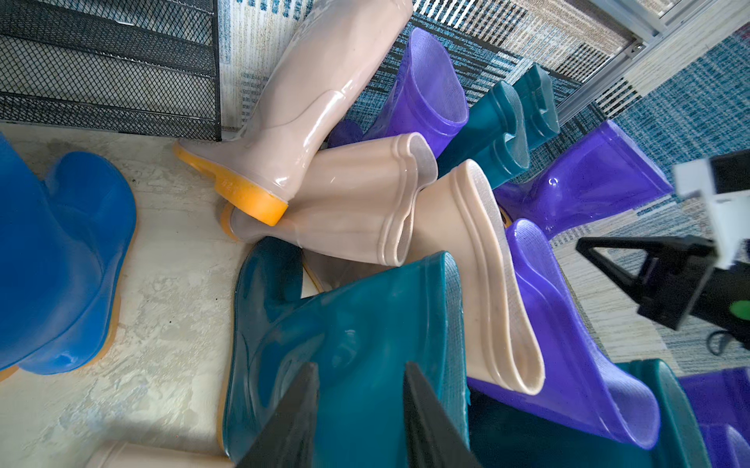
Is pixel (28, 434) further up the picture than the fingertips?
No.
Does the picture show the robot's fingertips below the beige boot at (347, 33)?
Yes.
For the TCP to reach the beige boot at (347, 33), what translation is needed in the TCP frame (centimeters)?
1cm to the left, 13cm up and 27cm forward from the fingertips.
